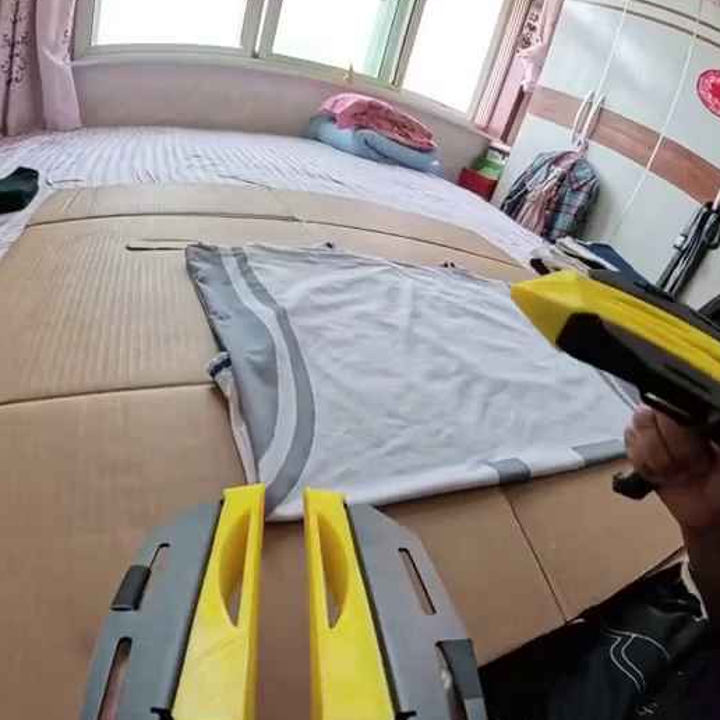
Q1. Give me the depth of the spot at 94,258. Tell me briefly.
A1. The range from the camera to the spot at 94,258 is 456 mm.

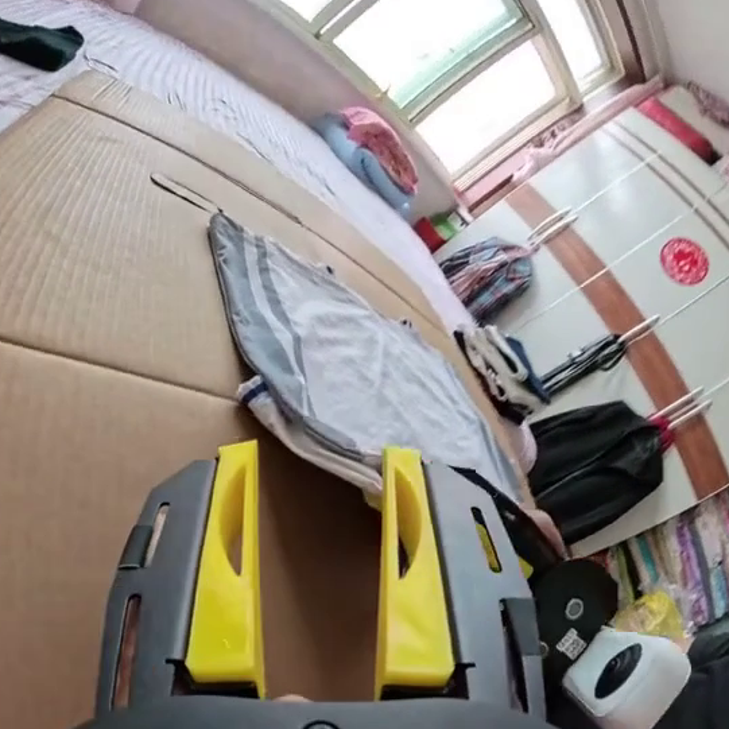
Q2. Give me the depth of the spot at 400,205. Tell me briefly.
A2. The range from the camera to the spot at 400,205 is 2345 mm.

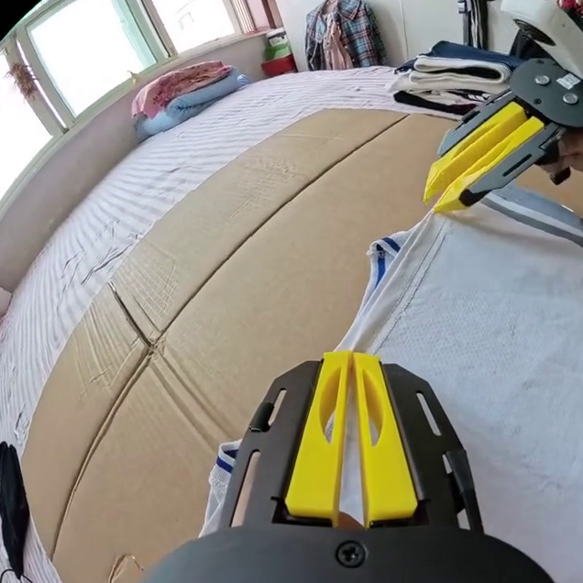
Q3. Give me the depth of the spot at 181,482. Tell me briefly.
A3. The range from the camera to the spot at 181,482 is 152 mm.

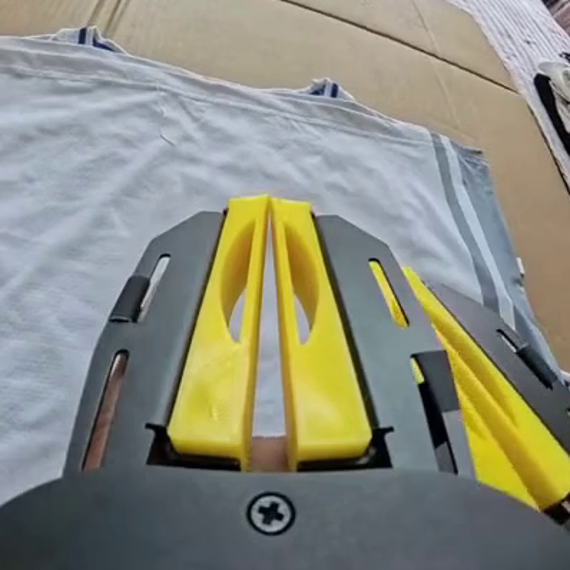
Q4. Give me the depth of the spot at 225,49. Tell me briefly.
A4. The range from the camera to the spot at 225,49 is 354 mm.

